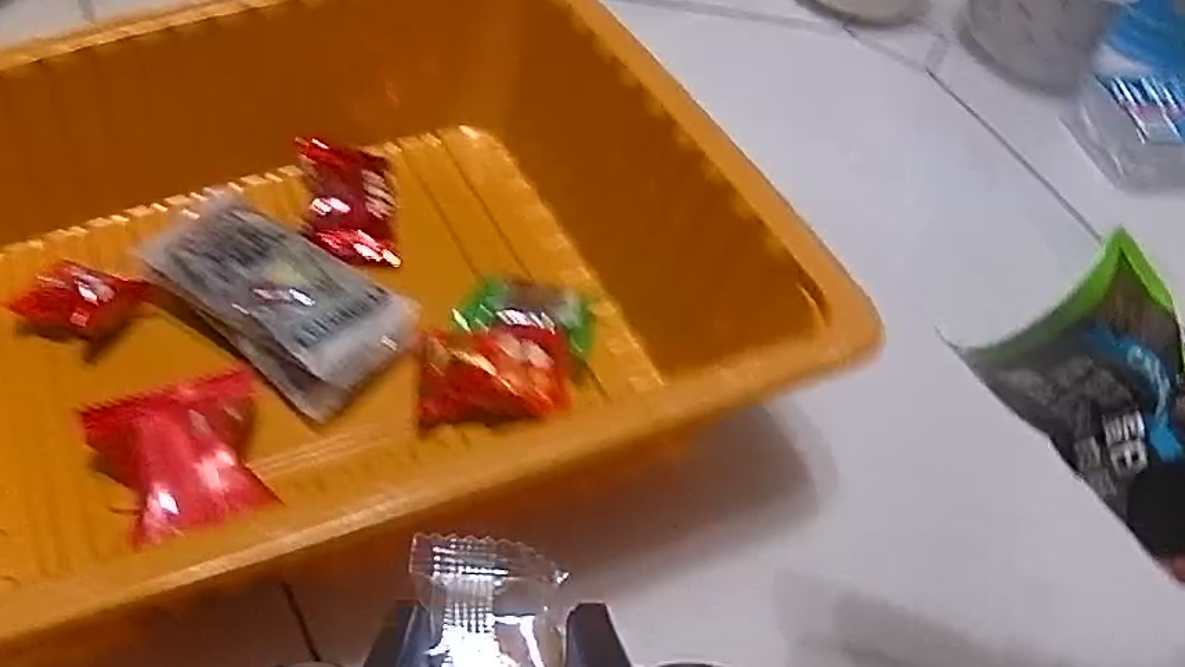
If someone pokes the left side of the grey sachet at (280,296) from the camera's perspective, does it slide closer or farther with respect to the green-and-red candy at (515,345)? closer
If a cover slid in from the right edge of the image, would the grey sachet at (280,296) be hidden before or after the green-and-red candy at (515,345)? after
